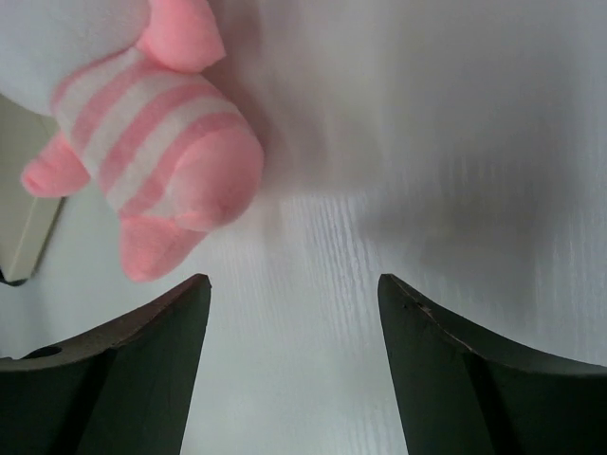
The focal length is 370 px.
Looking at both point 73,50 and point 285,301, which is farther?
point 285,301

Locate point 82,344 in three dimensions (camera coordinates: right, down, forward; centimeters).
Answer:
(-4.7, 2.4, 7.8)

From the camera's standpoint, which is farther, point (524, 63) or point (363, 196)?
point (363, 196)

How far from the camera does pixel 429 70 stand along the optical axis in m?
0.139

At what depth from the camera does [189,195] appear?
143mm

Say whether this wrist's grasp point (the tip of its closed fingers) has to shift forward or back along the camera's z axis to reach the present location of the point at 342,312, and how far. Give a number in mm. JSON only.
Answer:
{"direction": "forward", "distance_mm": 36}

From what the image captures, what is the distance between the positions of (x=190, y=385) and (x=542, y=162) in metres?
0.139

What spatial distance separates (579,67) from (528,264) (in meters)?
0.066

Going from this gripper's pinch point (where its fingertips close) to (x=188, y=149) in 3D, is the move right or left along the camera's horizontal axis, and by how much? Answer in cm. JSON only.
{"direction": "left", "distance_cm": 4.1}

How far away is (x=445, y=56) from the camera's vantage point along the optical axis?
13.5 cm

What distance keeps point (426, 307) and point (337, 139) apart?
0.297ft

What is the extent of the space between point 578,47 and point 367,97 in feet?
0.234

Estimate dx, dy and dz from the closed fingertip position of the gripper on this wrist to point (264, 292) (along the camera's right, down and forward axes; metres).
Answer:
(-0.019, 0.016, 0.067)

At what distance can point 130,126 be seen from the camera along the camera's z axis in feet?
0.488

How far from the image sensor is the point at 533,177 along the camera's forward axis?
126 mm

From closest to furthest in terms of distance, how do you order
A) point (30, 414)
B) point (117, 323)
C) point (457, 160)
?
point (30, 414)
point (117, 323)
point (457, 160)

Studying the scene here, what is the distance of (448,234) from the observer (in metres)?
0.147

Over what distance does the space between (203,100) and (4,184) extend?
1.155 feet

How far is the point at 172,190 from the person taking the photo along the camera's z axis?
0.481 ft

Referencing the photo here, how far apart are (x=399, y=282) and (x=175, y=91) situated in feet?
0.378

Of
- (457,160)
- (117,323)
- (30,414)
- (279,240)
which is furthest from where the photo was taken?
(279,240)

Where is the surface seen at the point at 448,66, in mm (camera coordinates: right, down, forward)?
(53, -60, 135)

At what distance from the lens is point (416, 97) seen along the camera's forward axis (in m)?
0.143

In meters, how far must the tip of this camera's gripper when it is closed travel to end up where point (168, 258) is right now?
0.059

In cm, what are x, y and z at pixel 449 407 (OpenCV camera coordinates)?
(3.2, 3.8, 8.0)

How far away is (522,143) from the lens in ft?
0.414

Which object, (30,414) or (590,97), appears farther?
(590,97)
